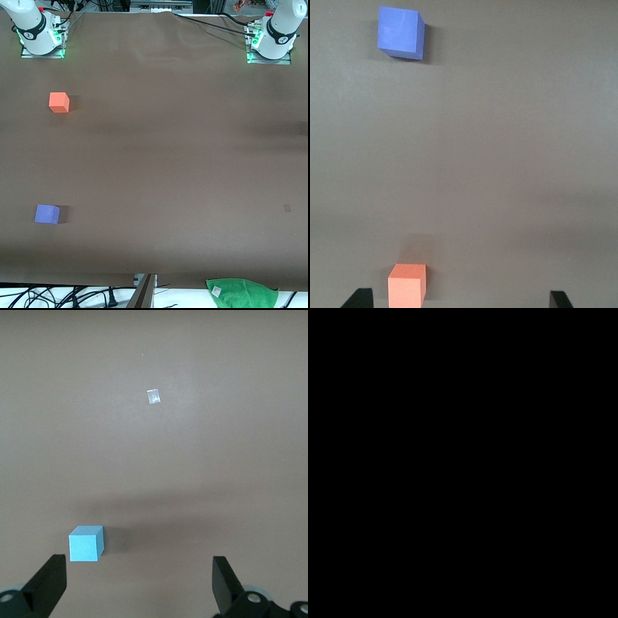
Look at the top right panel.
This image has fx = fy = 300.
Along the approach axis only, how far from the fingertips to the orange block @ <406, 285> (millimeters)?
Around 378mm
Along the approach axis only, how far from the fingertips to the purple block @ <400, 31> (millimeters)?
Around 326mm
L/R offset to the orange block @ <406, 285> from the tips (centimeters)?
Left 13.0cm
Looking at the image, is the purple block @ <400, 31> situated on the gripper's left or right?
Left
